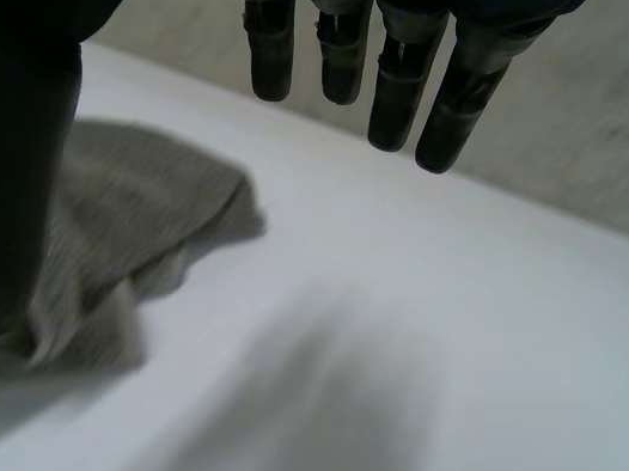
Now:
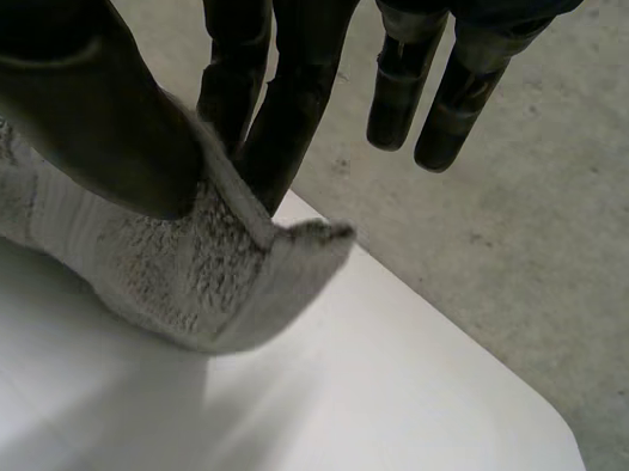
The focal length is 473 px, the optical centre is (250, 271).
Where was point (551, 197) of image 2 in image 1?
out of view
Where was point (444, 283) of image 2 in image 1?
[588, 192]
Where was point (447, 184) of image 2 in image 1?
[564, 87]
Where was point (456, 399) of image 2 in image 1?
out of view
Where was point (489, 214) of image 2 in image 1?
[624, 102]
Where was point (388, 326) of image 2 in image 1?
[543, 253]
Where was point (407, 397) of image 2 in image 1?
[593, 318]
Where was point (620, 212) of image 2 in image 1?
out of view
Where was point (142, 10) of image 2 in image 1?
[199, 29]
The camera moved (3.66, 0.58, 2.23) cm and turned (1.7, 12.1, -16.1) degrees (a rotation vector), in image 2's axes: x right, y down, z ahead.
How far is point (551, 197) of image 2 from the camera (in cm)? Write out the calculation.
In image 1: out of view, so can't triangulate
Depth by eye ≈ 56.6 cm
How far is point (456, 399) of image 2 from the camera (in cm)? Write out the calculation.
In image 1: out of view, so can't triangulate
Depth by eye ≈ 46.0 cm
